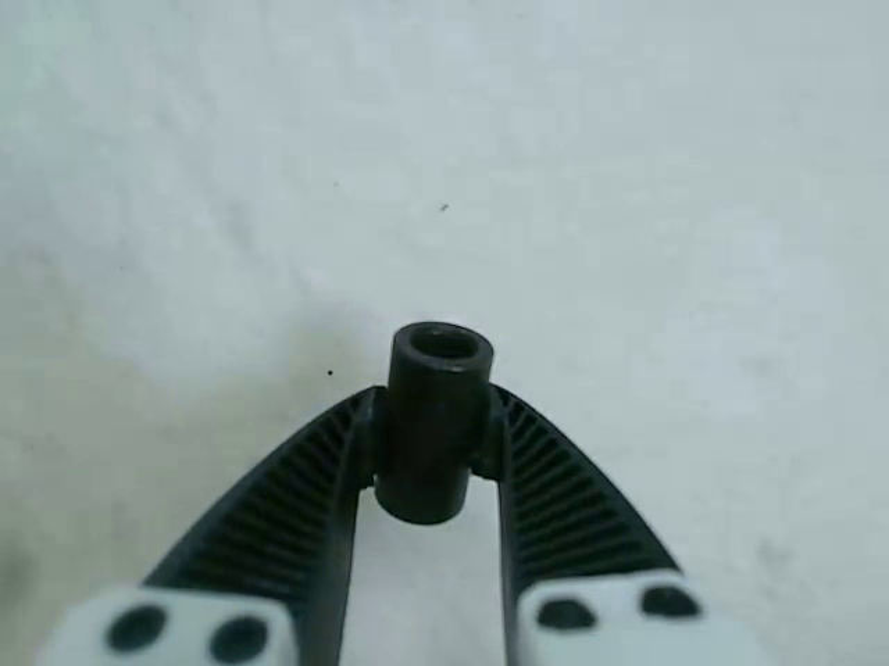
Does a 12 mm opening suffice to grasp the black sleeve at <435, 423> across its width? Nope.
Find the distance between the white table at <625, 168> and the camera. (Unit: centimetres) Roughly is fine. 16 cm.
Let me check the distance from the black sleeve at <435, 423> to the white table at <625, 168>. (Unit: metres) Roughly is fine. 0.09 m.
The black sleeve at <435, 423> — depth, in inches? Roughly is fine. 5 in.
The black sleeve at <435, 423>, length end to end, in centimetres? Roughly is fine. 4 cm.
